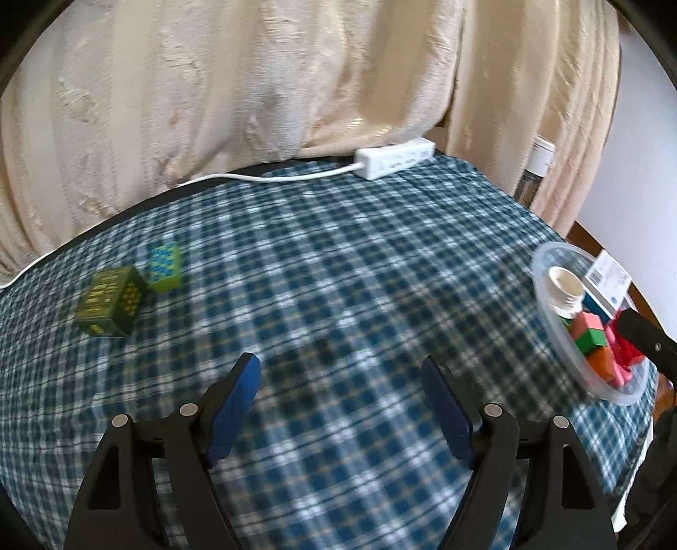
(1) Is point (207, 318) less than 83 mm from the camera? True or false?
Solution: False.
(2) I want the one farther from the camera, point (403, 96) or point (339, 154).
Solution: Point (339, 154).
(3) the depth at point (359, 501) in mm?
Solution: 117 mm.
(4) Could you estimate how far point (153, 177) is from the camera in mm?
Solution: 309 mm.
